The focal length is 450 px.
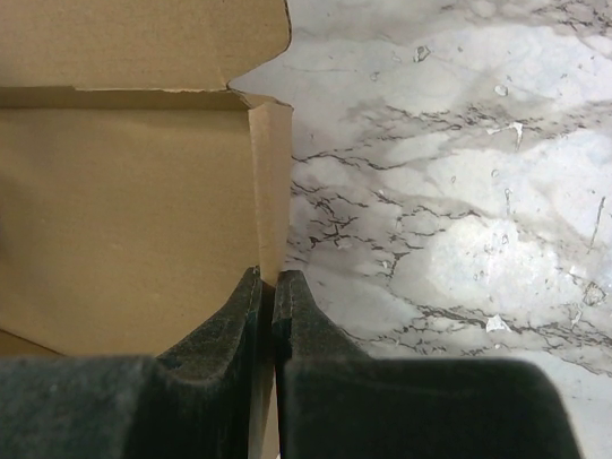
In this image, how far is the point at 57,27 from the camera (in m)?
0.152

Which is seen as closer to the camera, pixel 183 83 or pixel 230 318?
pixel 230 318

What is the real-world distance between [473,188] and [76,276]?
196 mm

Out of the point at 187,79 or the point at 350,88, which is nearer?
the point at 187,79

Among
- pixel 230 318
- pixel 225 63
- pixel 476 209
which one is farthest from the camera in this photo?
pixel 476 209

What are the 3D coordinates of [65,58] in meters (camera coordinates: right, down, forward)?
(-0.087, -0.062, 0.156)

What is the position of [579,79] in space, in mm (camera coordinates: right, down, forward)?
(125, -68, 203)

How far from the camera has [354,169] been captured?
0.729ft

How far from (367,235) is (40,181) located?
0.165 metres

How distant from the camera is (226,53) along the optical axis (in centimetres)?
13.7

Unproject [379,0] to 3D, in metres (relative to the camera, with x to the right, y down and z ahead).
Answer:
(0.037, -0.116, 0.223)

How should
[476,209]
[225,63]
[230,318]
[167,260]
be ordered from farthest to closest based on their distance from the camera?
1. [476,209]
2. [167,260]
3. [225,63]
4. [230,318]

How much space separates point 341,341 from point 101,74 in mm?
128

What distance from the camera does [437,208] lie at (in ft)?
0.700

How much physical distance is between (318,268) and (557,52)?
0.150m

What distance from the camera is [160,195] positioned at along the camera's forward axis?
0.604 ft

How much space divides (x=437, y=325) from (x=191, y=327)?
0.113 m

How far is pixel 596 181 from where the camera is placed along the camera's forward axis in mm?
200

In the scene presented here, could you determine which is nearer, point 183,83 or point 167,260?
point 183,83

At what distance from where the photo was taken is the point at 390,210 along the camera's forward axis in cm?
21.8

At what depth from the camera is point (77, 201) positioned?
20.7 centimetres

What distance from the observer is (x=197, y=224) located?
179 mm
